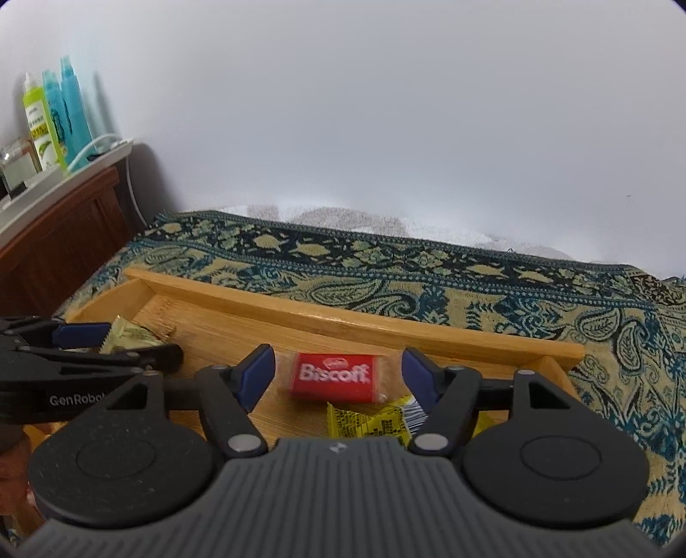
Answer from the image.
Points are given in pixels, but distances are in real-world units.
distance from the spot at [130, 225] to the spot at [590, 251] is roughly 0.696 meters
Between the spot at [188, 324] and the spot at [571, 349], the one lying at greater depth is the spot at [188, 324].
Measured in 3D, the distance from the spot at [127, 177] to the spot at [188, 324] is 0.392 meters.
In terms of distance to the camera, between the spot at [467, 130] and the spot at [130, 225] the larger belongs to the spot at [130, 225].
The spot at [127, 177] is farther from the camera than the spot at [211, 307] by 0.212 meters.
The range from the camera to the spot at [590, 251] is 0.300 meters.
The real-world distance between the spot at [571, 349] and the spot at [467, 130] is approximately 0.230 meters.
